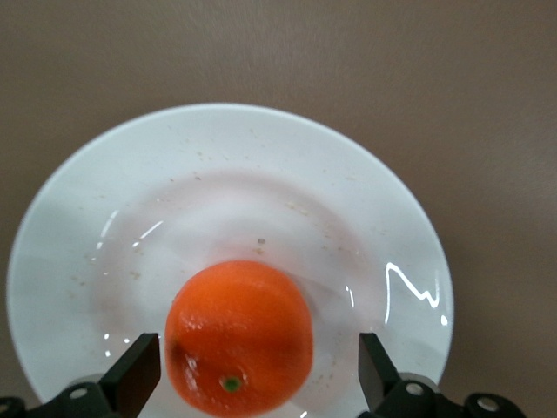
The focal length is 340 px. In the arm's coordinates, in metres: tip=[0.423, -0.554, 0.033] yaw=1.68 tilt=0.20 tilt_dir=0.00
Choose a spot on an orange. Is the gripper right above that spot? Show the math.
Orange: at (239, 335)
Going straight down, the gripper lands at: (260, 340)
Offset right in the image ~ -0.008 m
Offset up in the image ~ 0.014 m
Image right, in the arm's axes = (cos(yaw), sin(yaw)) = (cos(1.68), sin(1.68)) = (-0.109, 0.994)
Image up, in the arm's axes = (-sin(yaw), cos(yaw)) = (-0.994, -0.109)
Move = offset right * image right + offset up * image up = -0.008 * (-0.109, 0.994) + 0.014 * (-0.994, -0.109) = (-0.013, -0.009) m
Goal = tip + move = (0.423, -0.554) + (-0.013, -0.009) = (0.410, -0.563) m
Distance to move = sqrt((-0.013)**2 + (-0.009)**2) = 0.016 m
Lined up (within 0.02 m)? 0.016 < 0.02, so yes
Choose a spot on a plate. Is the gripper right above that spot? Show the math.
Plate: at (79, 226)
Going straight down, the gripper lands at: (260, 340)
Offset right in the image ~ -0.093 m
Offset up in the image ~ 0.052 m
Image right, in the arm's axes = (cos(yaw), sin(yaw)) = (cos(1.68), sin(1.68)) = (-0.109, 0.994)
Image up, in the arm's axes = (-sin(yaw), cos(yaw)) = (-0.994, -0.109)
Move = offset right * image right + offset up * image up = -0.093 * (-0.109, 0.994) + 0.052 * (-0.994, -0.109) = (-0.042, -0.098) m
Goal = tip + move = (0.423, -0.554) + (-0.042, -0.098) = (0.381, -0.652) m
Distance to move = sqrt((-0.042)**2 + (-0.098)**2) = 0.107 m
Lined up (within 0.02 m)? 0.107 >= 0.02, so no
